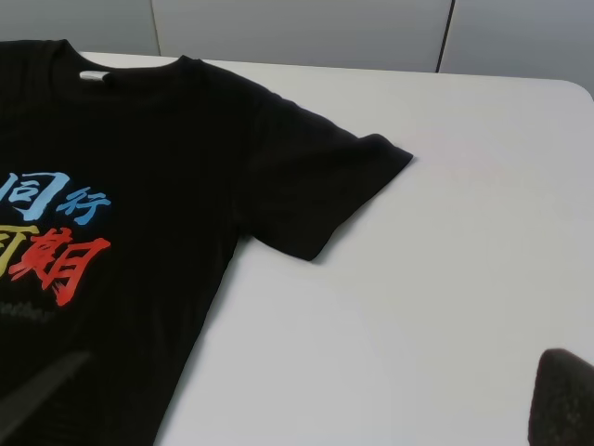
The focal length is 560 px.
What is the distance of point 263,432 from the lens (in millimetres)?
371

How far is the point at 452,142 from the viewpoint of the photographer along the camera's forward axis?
0.562m

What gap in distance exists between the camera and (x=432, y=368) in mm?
407

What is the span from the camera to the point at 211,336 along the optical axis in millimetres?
416

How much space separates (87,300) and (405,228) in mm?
263

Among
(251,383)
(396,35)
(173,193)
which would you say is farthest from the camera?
(396,35)

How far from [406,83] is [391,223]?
0.202 meters

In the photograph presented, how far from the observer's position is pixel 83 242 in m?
0.459

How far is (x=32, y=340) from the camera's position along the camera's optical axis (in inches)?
15.87

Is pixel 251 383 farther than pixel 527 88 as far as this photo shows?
No

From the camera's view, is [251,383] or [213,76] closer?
[251,383]

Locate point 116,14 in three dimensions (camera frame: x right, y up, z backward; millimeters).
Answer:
(-220, 253, -689)

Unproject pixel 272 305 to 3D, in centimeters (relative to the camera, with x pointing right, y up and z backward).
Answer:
(-2.0, -6.3, -43.5)

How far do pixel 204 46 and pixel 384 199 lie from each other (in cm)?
33.9

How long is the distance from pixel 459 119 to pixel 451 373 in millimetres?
286

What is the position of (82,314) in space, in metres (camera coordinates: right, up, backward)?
(-0.159, -0.067, -0.419)

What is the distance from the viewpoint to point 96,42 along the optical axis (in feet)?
2.355

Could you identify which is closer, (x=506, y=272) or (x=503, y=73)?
(x=506, y=272)

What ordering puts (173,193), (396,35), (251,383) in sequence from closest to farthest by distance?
(251,383)
(173,193)
(396,35)

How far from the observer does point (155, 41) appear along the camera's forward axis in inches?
27.89

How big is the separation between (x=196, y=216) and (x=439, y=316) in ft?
0.711

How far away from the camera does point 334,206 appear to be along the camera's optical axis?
501 mm

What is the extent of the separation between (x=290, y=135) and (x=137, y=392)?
0.916ft
